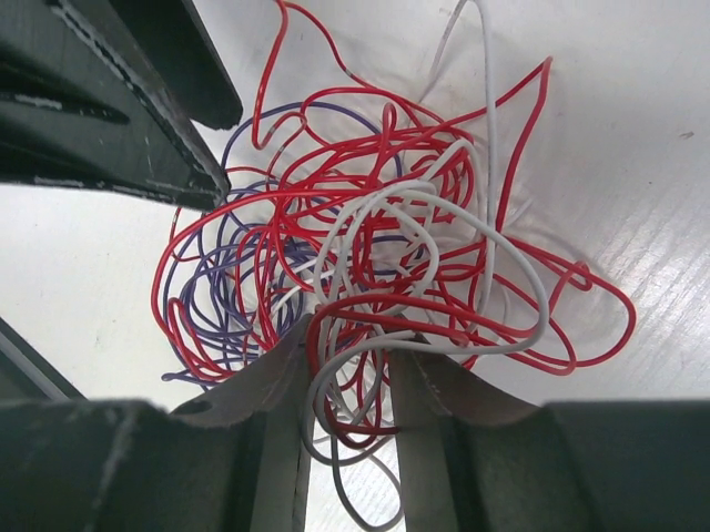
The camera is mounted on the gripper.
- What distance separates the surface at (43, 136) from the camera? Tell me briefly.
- Around 96 millimeters.
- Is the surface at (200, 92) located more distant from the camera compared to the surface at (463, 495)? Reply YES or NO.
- YES.
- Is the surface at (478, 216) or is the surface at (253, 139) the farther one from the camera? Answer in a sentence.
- My answer is the surface at (253, 139).
